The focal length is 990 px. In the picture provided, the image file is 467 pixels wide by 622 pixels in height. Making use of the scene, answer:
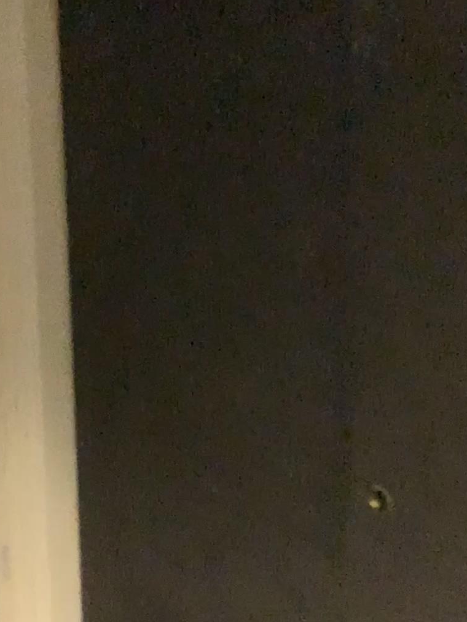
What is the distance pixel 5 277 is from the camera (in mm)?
2252

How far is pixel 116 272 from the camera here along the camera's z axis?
212 cm

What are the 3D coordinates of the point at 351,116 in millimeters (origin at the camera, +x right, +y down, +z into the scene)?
(183, -303, 1569)

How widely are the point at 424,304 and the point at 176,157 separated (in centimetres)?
67

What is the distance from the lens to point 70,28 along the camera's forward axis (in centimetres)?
217

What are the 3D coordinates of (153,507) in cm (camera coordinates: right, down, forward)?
(-17, 42, 209)

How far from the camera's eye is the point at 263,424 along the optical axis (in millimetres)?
1803

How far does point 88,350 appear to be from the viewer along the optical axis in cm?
223

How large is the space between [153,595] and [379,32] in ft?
4.14

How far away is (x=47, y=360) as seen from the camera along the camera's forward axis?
88.5 inches

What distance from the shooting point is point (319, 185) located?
5.39ft

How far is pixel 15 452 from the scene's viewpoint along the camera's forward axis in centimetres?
228

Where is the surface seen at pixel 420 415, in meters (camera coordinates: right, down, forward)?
(0.28, 0.16, 1.50)

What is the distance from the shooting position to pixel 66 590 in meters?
2.32

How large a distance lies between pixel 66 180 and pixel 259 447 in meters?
0.81
